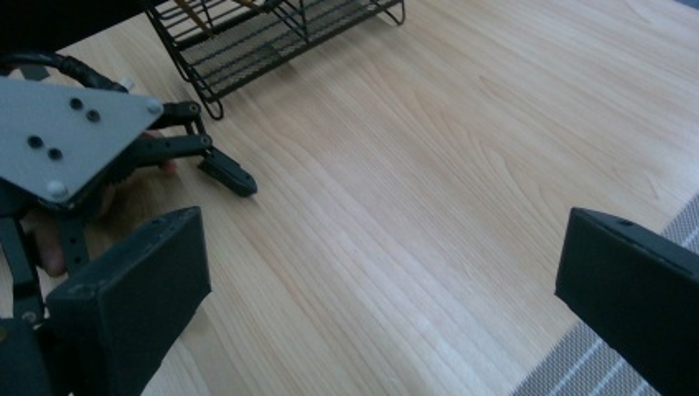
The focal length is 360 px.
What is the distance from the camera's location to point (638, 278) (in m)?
0.069

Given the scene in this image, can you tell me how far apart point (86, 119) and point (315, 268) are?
0.472ft

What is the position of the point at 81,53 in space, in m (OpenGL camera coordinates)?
(-0.278, 0.150, -0.370)

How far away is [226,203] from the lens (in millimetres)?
261

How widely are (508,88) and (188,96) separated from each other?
281 mm

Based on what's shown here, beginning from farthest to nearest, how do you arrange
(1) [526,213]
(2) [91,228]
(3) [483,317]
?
(2) [91,228] > (1) [526,213] > (3) [483,317]

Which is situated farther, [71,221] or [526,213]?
[526,213]

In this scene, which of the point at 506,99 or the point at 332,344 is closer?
the point at 332,344

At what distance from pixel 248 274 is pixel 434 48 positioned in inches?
10.14

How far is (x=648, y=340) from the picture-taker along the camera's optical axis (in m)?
0.069

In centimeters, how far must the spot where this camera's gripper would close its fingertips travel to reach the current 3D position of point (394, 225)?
13.2

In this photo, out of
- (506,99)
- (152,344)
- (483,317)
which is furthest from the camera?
(506,99)

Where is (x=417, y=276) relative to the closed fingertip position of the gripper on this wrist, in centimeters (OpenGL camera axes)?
(3.4, -4.3, -11.1)

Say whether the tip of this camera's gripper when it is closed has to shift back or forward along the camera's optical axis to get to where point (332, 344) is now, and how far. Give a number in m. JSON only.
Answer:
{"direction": "forward", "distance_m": 0.094}

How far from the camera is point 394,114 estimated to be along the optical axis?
11.54 inches

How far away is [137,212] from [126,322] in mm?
236

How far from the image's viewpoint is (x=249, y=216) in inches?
10.02

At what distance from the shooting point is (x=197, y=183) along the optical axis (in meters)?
0.273

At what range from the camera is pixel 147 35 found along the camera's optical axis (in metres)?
0.379

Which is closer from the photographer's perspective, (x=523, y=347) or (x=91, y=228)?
(x=523, y=347)

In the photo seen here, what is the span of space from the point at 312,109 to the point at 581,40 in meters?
0.253

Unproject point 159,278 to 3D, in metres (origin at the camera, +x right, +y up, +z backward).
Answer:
(-0.037, -0.016, -0.069)

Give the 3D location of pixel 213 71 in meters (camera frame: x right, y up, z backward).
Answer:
(-0.124, 0.115, -0.328)

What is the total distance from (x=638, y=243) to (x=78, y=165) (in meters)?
0.195

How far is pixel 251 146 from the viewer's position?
28.8 cm

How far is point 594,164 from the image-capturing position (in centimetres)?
25.5

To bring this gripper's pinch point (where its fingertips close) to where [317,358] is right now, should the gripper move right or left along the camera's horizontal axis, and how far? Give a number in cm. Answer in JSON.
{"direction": "left", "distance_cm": 2.7}
